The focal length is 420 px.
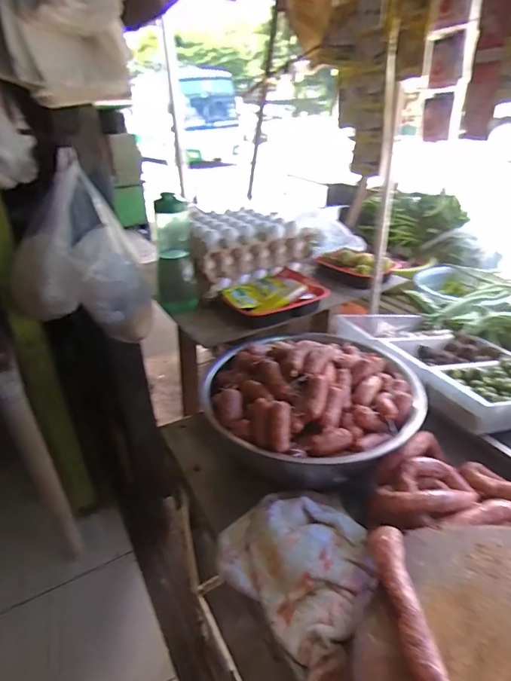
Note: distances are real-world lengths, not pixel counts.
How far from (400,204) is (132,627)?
152.1 cm

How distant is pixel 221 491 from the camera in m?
0.846

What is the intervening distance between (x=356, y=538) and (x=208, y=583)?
0.619 meters

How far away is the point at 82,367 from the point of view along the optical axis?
1.271 metres

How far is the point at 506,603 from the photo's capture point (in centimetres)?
43.6

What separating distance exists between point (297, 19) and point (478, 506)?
2.076 metres

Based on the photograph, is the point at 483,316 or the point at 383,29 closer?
the point at 383,29

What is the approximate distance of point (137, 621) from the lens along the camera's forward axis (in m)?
1.145

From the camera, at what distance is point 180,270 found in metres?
0.896

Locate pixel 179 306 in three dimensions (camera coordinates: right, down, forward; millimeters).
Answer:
(-181, -81, 997)

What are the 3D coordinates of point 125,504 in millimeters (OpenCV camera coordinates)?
(-456, 575, 1482)

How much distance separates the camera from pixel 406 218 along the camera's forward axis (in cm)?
143.2

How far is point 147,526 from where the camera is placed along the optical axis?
4.765 ft

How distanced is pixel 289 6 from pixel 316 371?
72.83 inches

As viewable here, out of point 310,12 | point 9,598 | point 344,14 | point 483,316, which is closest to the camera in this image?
point 344,14

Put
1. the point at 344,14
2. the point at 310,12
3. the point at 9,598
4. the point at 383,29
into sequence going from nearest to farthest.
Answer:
the point at 383,29 → the point at 344,14 → the point at 9,598 → the point at 310,12

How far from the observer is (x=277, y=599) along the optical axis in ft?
1.739

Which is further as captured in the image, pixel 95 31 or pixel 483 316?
pixel 483 316

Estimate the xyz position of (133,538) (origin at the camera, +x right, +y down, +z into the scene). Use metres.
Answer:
(-0.411, 0.663, 1.415)

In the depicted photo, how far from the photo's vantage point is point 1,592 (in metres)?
1.215

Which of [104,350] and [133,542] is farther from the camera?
[133,542]

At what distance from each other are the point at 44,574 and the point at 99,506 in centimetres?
25.0

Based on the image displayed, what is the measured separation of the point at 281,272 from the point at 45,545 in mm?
1126
